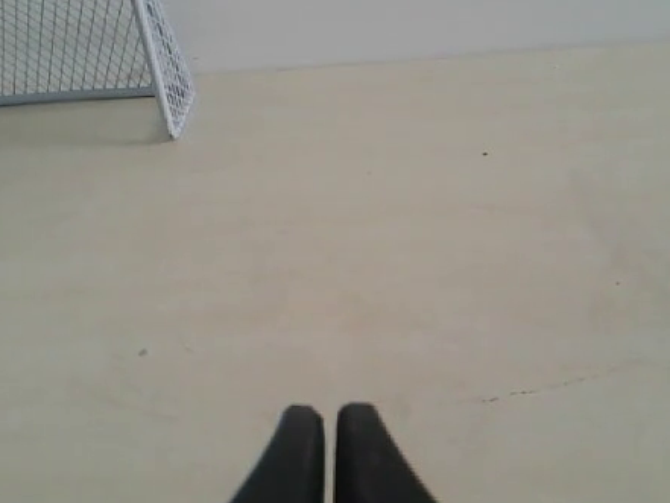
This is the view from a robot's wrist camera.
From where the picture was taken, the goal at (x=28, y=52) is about 64.4 cm away.
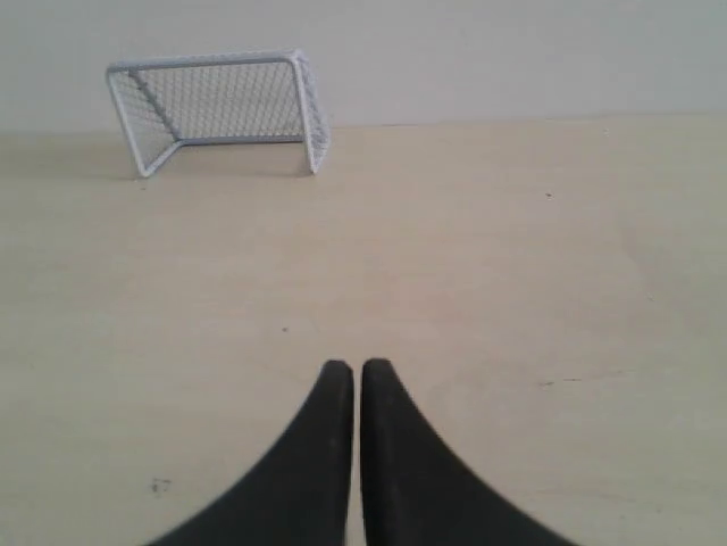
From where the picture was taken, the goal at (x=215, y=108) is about 67.1 cm away.
